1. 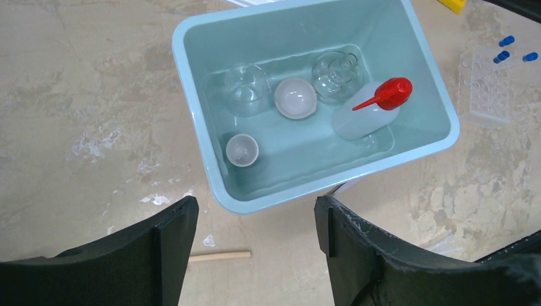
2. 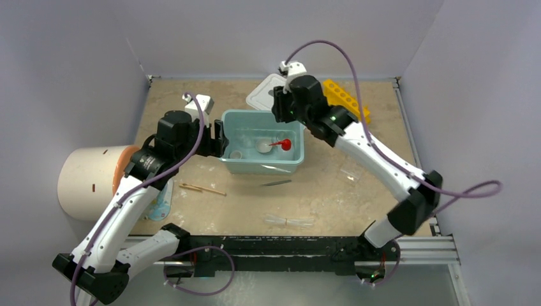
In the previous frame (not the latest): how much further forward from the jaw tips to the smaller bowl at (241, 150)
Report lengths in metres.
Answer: about 0.180 meters
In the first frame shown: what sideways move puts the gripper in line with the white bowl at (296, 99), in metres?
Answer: 0.041 meters right
